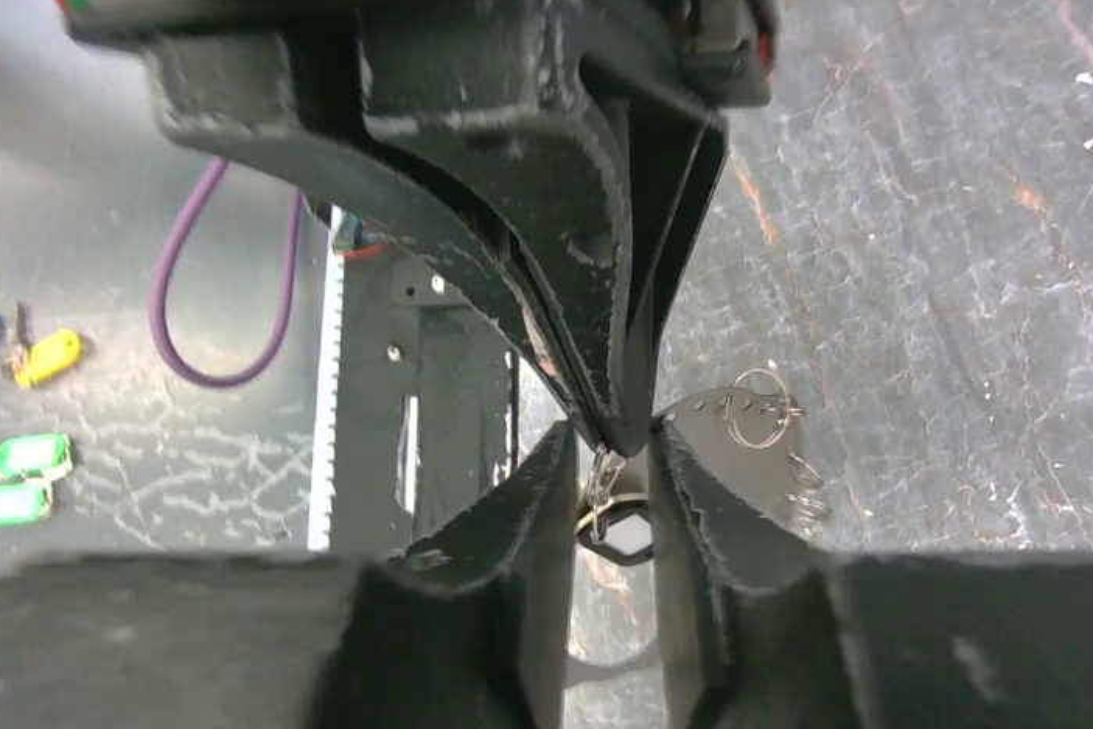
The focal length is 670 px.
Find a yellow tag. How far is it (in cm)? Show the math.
Position in the image: (53, 355)
Edges: (15, 375), (80, 340)
Apparent size = √((80 − 15)² + (375 − 340)²) = 74 px
True size ≈ 4.9 cm
Depth = focal length × true size / apparent size = 670 × 4.9 / 74 = 44.4 cm
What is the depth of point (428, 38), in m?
0.065
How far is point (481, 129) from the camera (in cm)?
6.8
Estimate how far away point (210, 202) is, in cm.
46.6
